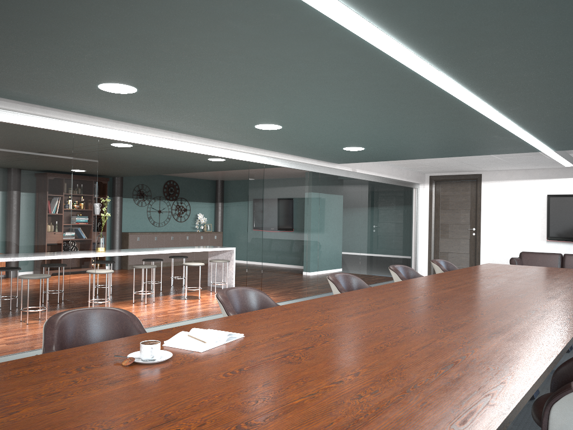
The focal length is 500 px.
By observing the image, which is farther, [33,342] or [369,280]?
[369,280]

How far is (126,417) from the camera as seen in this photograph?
1.17 m

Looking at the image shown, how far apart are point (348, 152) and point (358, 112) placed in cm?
223

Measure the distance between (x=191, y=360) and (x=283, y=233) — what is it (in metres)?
4.94

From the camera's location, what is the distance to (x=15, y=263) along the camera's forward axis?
12.7 ft

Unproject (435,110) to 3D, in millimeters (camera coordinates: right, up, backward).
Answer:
(1122, 792, -3748)

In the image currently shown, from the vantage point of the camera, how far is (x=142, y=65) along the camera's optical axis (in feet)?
9.16

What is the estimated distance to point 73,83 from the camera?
3.22m

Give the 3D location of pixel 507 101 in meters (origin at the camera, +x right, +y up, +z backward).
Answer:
(1.54, 0.79, -3.45)

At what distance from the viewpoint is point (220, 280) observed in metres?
8.46

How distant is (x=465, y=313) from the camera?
262 centimetres

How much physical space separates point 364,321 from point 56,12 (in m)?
1.92

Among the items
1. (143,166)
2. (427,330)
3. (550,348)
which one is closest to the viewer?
(550,348)

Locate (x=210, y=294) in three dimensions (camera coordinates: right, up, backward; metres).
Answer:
(-1.18, -1.23, -7.66)

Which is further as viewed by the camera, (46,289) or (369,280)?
(369,280)

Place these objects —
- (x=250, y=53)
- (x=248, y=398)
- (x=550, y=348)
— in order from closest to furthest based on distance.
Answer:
(x=248, y=398) → (x=550, y=348) → (x=250, y=53)

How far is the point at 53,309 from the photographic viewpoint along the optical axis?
4.11 metres

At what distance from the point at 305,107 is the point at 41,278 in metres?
2.53

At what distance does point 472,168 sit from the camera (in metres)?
9.05

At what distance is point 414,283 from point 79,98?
9.43 ft

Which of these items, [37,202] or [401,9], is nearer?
[401,9]

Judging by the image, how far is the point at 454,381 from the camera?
149 cm

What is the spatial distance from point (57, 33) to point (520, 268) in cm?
493
